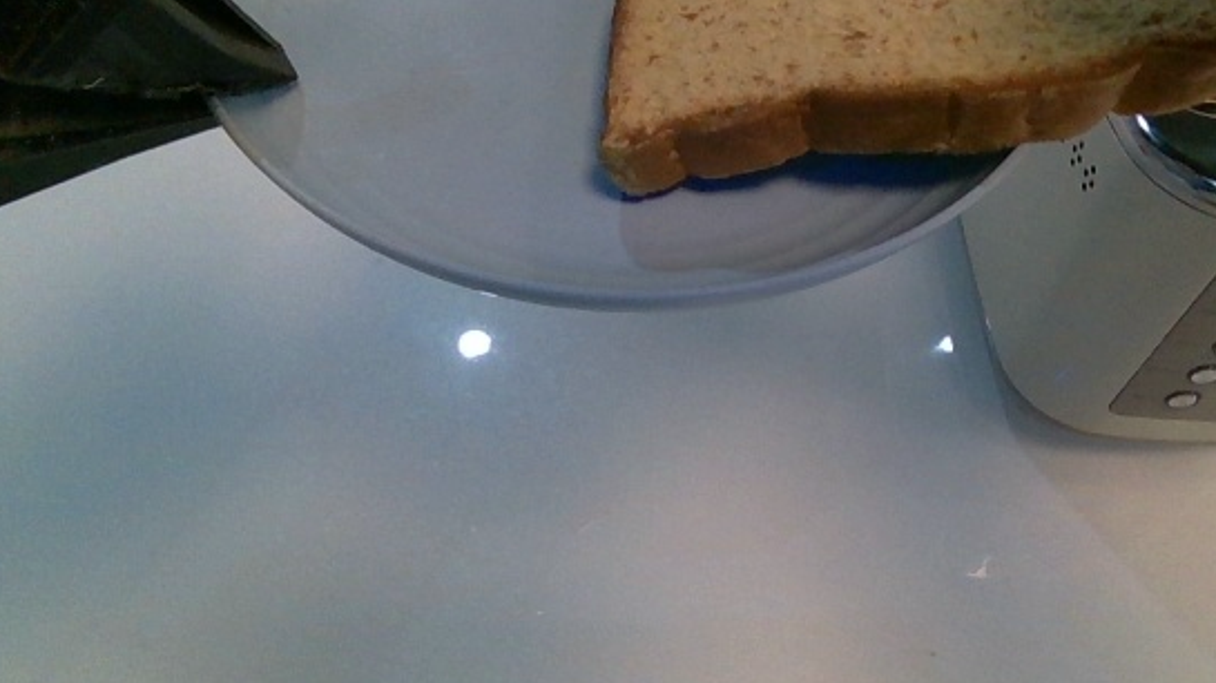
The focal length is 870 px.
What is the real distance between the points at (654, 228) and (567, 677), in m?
0.285
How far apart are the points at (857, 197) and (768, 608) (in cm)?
28.0
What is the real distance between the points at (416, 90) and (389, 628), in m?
0.284
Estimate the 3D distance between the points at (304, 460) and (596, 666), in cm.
18.0
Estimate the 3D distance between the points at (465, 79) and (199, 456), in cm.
34.1
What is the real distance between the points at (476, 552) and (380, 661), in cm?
6.2
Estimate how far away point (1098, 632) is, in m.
0.400
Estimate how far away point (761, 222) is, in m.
0.185
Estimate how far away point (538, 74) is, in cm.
20.6
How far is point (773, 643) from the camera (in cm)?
37.2
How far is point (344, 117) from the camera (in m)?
0.196
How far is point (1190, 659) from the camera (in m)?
0.411
